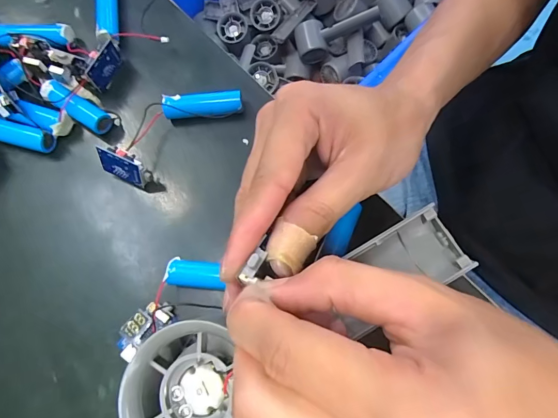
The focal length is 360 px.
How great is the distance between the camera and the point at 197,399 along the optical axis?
152 mm

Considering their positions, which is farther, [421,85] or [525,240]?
[525,240]

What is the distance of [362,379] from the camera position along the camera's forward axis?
0.309ft

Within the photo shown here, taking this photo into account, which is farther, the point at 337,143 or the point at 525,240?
the point at 525,240

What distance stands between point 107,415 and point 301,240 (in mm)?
145

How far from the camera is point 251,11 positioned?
2.210 feet

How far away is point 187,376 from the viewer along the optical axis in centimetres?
15.6

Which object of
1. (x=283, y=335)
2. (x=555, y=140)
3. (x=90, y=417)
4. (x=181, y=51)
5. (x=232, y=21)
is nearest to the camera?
(x=283, y=335)

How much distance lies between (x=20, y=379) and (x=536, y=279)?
0.389 meters

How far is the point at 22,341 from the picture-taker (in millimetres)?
206

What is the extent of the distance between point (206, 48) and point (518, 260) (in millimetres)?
315

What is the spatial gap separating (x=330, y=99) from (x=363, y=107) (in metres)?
0.017

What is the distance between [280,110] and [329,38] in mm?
569

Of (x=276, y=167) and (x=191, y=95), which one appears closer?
(x=276, y=167)

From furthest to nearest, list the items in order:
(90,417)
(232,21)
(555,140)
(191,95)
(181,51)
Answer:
(232,21), (555,140), (181,51), (191,95), (90,417)

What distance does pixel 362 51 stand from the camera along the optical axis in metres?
0.664

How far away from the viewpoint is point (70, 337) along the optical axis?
0.206 m

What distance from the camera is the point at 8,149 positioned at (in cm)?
23.8

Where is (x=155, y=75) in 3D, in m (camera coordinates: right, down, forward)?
(-0.087, -0.095, 0.254)

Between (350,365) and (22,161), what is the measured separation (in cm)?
24.7

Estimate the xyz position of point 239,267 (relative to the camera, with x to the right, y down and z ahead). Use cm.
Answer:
(-1.6, 2.3, 14.5)

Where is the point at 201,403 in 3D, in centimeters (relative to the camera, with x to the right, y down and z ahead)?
(-3.2, 8.1, 15.2)

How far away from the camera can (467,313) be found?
0.116m
